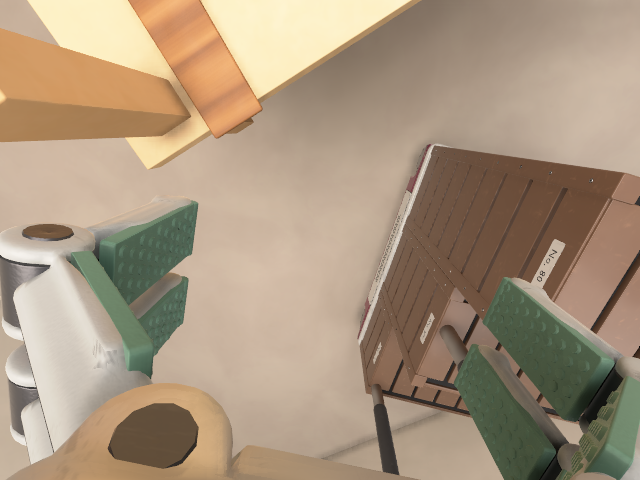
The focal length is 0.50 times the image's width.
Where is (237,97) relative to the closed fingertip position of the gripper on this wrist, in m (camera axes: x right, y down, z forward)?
(-0.118, -0.216, 0.323)

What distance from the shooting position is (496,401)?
0.359ft

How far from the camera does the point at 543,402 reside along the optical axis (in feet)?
2.421

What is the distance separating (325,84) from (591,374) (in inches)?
46.52

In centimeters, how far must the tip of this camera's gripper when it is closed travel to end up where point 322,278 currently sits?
122.8

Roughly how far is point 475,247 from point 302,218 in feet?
2.454

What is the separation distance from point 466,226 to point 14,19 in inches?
60.35

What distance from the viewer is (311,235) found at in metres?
1.291

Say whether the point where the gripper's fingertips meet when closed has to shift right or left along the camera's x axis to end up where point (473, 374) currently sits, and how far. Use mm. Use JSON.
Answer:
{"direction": "right", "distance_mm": 51}

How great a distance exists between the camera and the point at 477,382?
0.398 feet

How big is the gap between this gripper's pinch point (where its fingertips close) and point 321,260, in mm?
1197

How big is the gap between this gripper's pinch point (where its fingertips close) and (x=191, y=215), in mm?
61

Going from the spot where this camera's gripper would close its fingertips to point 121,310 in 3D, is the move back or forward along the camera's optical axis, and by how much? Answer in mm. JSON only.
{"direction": "back", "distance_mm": 74}

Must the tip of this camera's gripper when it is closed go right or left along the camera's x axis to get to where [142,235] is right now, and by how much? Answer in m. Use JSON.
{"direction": "left", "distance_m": 0.051}

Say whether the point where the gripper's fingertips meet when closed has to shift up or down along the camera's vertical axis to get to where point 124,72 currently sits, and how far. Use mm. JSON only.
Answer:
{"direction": "up", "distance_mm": 199}

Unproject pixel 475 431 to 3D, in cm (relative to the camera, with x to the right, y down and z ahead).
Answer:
(64.8, 79.8, 138.2)

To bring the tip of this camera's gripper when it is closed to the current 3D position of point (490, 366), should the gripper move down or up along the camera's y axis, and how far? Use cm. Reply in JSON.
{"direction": "down", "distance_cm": 2.3}

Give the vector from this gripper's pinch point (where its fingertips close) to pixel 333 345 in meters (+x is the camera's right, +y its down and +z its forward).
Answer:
(0.052, 0.437, 1.320)

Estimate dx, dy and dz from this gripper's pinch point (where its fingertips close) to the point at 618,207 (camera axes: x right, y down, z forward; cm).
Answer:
(32.6, -5.9, 24.3)

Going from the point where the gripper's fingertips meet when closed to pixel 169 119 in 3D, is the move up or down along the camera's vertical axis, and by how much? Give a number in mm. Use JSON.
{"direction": "up", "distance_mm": 175}
